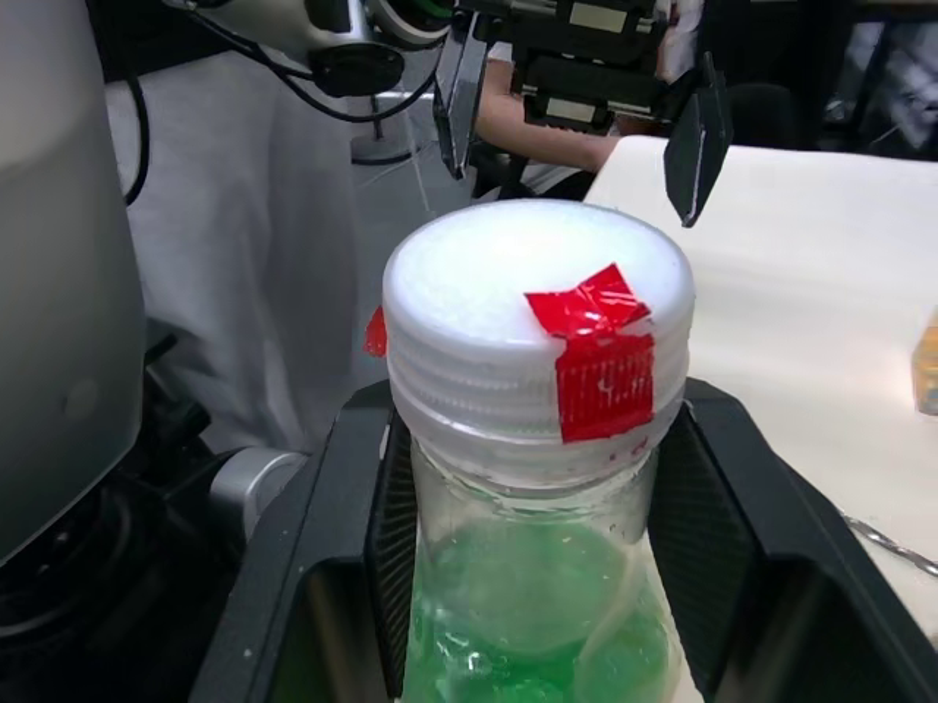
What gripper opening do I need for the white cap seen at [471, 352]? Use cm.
3.3 centimetres or so.
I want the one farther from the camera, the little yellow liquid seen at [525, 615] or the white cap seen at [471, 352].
The little yellow liquid sits farther back.
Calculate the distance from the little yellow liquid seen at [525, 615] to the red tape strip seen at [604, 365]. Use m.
They're about 0.046 metres apart.
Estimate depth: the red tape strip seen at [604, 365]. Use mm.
56 millimetres, roughly.
